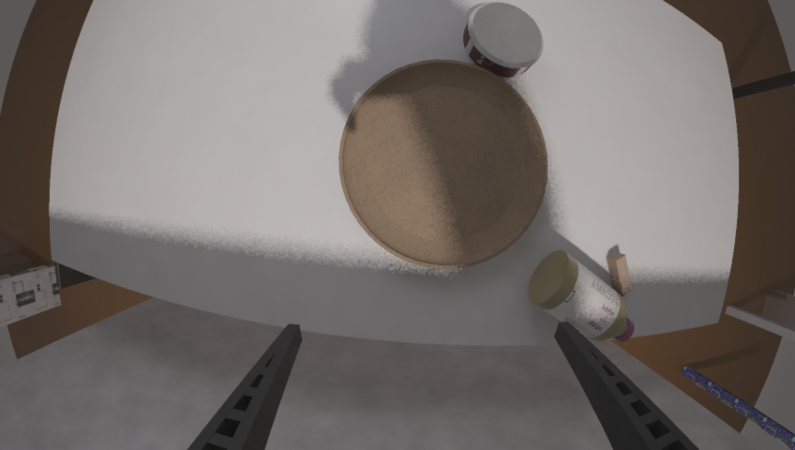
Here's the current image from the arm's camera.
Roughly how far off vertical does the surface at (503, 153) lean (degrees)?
90
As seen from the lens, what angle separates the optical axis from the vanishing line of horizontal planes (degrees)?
85
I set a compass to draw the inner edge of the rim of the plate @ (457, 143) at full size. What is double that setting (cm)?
20.5
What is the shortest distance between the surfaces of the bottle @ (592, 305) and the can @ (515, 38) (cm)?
19.0
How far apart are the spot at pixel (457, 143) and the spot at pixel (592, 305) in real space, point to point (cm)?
21.3
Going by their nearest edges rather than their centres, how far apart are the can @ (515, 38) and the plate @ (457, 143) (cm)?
0.5
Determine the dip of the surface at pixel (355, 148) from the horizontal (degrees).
25
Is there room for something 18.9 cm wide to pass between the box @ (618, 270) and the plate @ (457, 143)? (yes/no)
no
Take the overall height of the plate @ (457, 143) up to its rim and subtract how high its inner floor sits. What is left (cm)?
1.3
